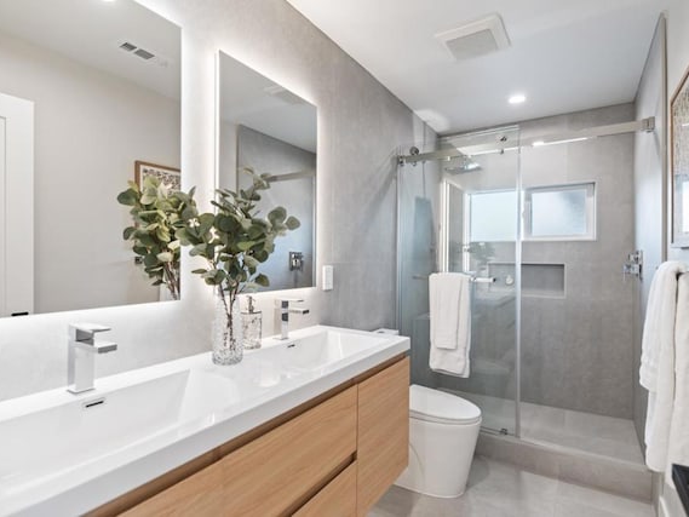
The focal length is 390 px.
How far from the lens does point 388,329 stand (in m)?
2.59

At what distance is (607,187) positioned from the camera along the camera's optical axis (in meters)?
3.09

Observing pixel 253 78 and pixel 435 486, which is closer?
pixel 253 78

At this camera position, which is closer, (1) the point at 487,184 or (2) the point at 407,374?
(2) the point at 407,374

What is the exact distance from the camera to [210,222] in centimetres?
120

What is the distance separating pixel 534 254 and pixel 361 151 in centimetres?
188

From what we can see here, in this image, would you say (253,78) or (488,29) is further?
(488,29)

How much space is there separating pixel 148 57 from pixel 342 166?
1123 millimetres

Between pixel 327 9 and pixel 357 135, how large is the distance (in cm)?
67

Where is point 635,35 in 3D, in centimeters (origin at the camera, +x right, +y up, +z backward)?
(153, 117, -209)

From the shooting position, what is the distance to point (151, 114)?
4.13 feet

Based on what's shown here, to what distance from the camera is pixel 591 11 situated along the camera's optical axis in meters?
1.89

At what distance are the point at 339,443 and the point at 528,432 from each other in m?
2.06

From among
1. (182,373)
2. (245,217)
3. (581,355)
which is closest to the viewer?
(182,373)

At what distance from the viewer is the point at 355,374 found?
128 centimetres

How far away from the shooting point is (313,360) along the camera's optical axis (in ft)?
5.50

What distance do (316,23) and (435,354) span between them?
6.85ft

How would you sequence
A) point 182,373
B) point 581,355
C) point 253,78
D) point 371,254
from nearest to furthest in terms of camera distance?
point 182,373 < point 253,78 < point 371,254 < point 581,355

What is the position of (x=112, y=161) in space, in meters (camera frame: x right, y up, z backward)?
(-0.68, 0.29, -1.15)

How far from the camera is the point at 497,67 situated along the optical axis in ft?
7.91

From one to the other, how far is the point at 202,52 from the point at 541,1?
5.04 ft

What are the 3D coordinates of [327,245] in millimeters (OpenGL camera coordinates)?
(-89, 70, -2052)

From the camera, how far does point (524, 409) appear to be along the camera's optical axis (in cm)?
317
